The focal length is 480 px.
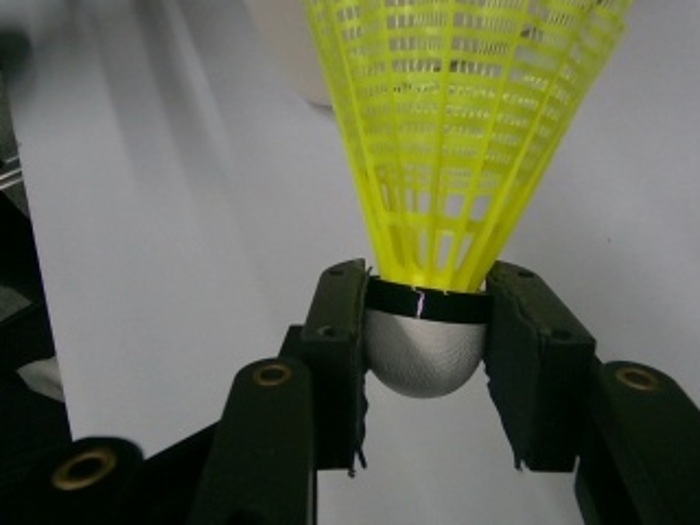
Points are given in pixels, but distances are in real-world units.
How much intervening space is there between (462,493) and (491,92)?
6.63 inches

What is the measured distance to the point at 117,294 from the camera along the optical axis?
0.246 meters

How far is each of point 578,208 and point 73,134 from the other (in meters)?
0.286

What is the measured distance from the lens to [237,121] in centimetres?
27.4

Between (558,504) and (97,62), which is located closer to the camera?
(558,504)

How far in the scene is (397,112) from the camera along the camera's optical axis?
6.9cm

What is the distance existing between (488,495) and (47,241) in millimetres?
255

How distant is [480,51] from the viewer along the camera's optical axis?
62 millimetres

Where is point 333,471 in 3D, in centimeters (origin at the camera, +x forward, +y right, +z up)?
(19.7, -0.7, -8.6)

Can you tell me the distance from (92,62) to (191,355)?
0.210 meters

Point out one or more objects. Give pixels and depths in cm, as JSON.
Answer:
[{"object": "yellow shuttlecock", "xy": [451, 132], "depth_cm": 6.7}]

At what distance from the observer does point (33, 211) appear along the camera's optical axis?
0.274 metres

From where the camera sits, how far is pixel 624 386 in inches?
2.40

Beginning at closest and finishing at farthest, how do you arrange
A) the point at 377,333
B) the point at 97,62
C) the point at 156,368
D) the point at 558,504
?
the point at 377,333, the point at 558,504, the point at 156,368, the point at 97,62

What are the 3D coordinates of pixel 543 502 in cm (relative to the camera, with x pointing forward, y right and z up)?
(17.8, 7.5, -9.2)

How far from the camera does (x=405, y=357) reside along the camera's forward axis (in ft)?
0.271

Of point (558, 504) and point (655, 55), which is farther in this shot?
point (655, 55)

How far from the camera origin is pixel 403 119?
0.226 ft
